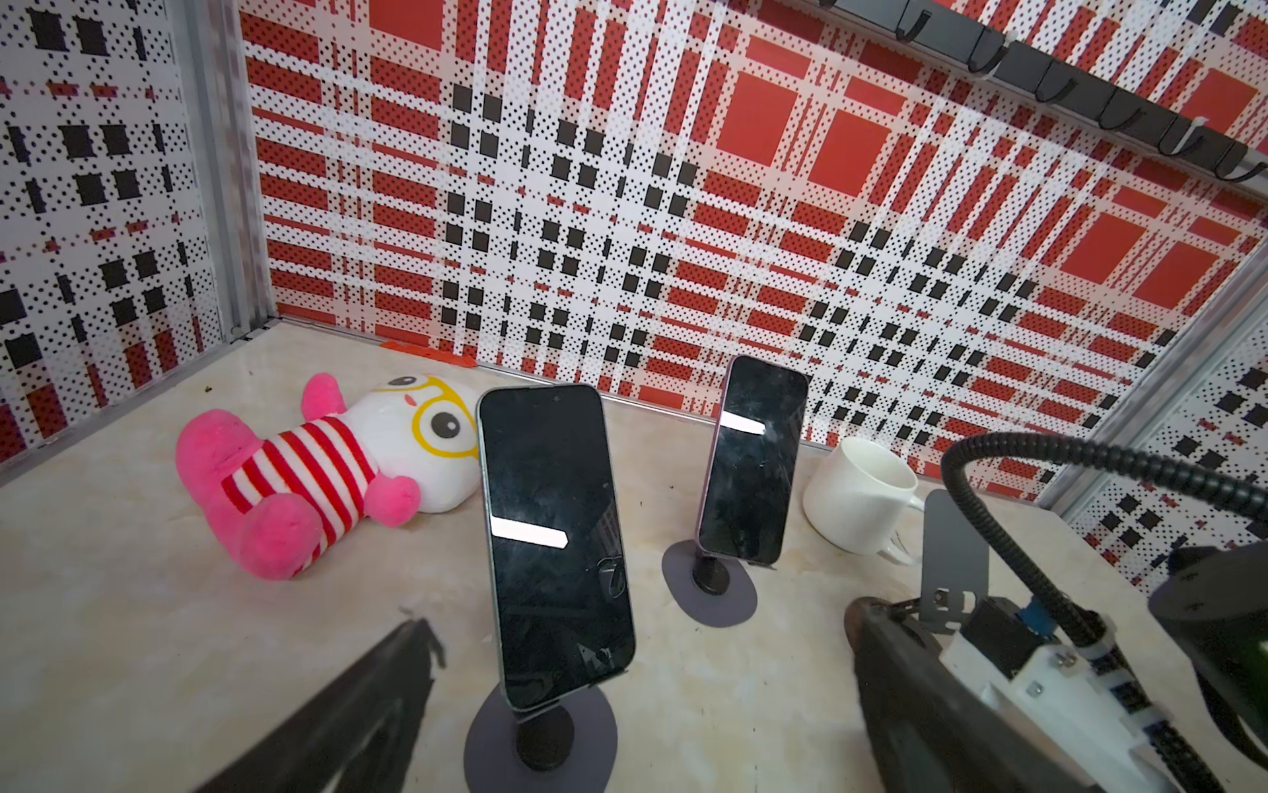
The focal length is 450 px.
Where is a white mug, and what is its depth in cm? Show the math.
Pixel: (860, 491)
Edges: (854, 552), (881, 445)
Span in pixels = √((881 - 854)² + (552 - 445)²) = 110 px
Actual span ≈ 11.5 cm
Depth = focal length · actual span / span in pixels = 450 · 11.5 / 110 = 47.0 cm
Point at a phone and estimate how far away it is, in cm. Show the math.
Pixel: (557, 557)
Edges: (490, 552), (620, 539)
Span in pixels = √((620 - 490)² + (552 - 539)²) = 131 px
Actual span ≈ 7.0 cm
Depth = focal length · actual span / span in pixels = 450 · 7.0 / 131 = 24.0 cm
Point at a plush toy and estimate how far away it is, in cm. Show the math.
Pixel: (380, 458)
Edges: (308, 382), (355, 523)
Span in pixels = √((355 - 308)² + (523 - 382)²) = 149 px
Actual span ≈ 10.8 cm
Depth = focal length · actual span / span in pixels = 450 · 10.8 / 149 = 32.6 cm
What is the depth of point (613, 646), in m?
0.24
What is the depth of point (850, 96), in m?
0.48
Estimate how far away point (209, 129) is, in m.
0.43
